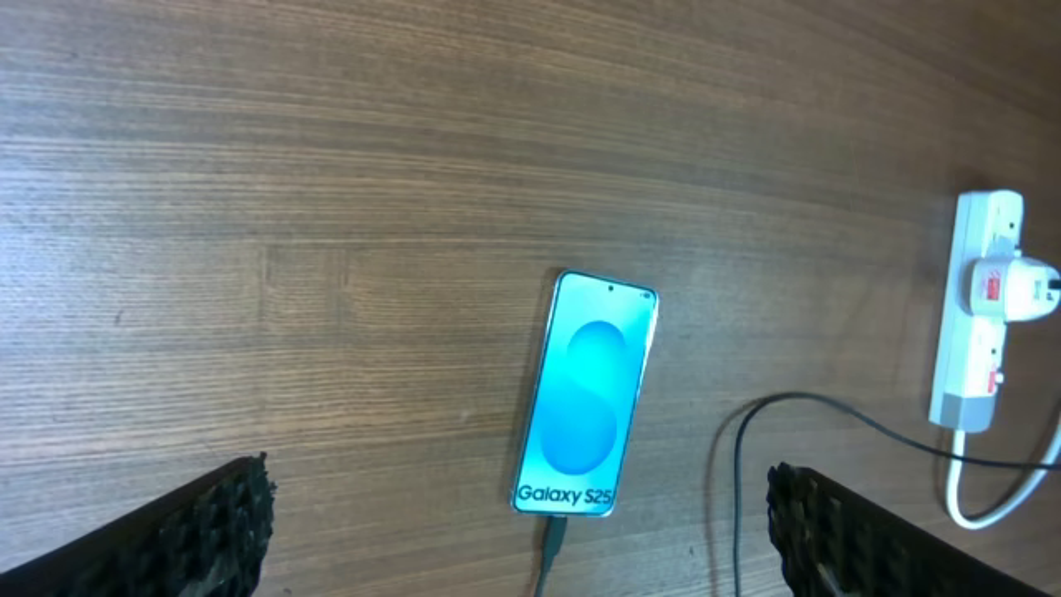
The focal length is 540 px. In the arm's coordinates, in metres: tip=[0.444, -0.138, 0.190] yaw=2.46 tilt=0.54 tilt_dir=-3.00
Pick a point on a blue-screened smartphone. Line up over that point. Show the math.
Blue-screened smartphone: at (602, 315)
Spot straight below the gripper: (382, 337)
Error right in the picture ≈ 0.127 m
Error up in the picture ≈ 0.008 m
Picture right, in the arm's axes = (cos(yaw), sin(yaw)) = (cos(2.46), sin(2.46)) = (-0.777, 0.630)
Picture up, in the arm's axes = (-sin(yaw), cos(yaw)) = (-0.630, -0.777)
Move = error right * picture right + error up * picture up = 0.127 * (-0.777, 0.630) + 0.008 * (-0.630, -0.777) = (-0.104, 0.074) m
Target = tip + move = (0.444, -0.138) + (-0.104, 0.074) = (0.340, -0.064) m
Length of the move = sqrt((-0.104)^2 + 0.074^2) = 0.128 m
Already lined up (within 0.02 m)? 0.128 >= 0.02, so no
